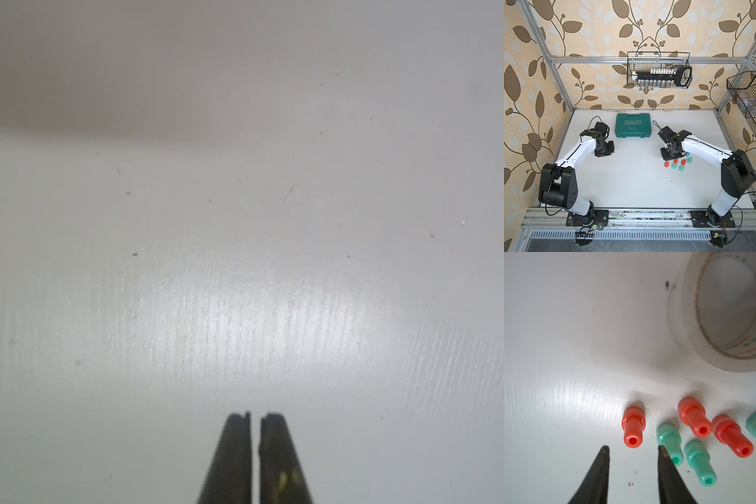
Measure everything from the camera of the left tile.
Prompt: For this image, determine the depth of point 171,189.
Response: 0.168 m

Prompt: In terms of depth, which comes first from the camera: point 132,337 or point 129,39?
Response: point 129,39

Prompt: Checking: how far is point 78,297 from point 132,337?
Response: 0.030 m

Prompt: Work out how far point 78,297 is from the camera's viewpoint.
Response: 0.175 m

Prompt: How far away does point 209,236 sit from the point where this was shot?
Response: 0.178 m

